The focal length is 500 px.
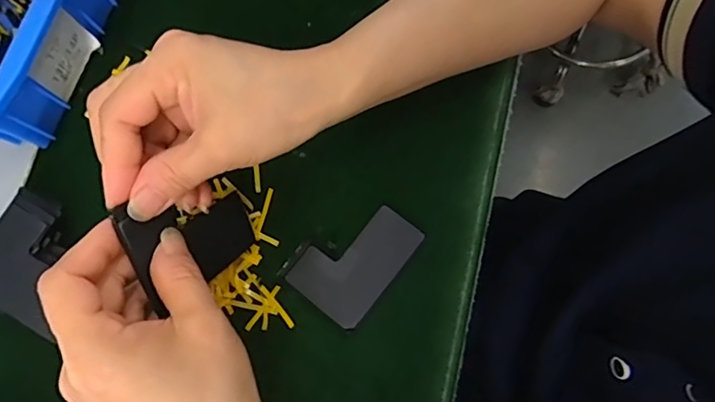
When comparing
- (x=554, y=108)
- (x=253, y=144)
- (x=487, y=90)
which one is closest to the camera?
(x=253, y=144)

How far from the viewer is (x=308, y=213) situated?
12.70 inches

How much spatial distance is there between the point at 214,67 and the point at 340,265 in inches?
5.66

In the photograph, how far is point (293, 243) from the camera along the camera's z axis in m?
0.320

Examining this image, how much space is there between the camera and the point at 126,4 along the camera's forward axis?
1.184 feet

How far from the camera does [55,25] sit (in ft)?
1.027

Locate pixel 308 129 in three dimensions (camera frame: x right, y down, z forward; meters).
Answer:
(-0.024, -0.034, 0.238)

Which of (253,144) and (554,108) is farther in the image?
(554,108)

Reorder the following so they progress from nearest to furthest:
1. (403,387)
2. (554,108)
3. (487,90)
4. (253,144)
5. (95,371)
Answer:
(95,371), (253,144), (403,387), (487,90), (554,108)

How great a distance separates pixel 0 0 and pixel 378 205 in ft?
1.017

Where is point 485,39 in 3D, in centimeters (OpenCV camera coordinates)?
(7.1, -8.9, 27.7)

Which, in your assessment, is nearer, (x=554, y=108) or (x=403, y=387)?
(x=403, y=387)

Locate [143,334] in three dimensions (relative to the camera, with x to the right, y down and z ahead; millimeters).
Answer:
(-89, 55, 207)

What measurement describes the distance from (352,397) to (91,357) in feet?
0.497

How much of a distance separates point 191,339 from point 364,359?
0.119m

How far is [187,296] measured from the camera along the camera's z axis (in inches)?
8.89

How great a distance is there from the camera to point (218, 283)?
1.017ft

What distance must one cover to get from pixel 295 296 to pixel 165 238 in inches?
3.72

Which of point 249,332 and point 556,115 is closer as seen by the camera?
point 249,332

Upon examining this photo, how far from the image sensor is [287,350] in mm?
304

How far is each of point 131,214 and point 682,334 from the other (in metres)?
0.258

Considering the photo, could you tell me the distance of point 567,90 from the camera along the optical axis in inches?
40.73

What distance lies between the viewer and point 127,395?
0.642ft
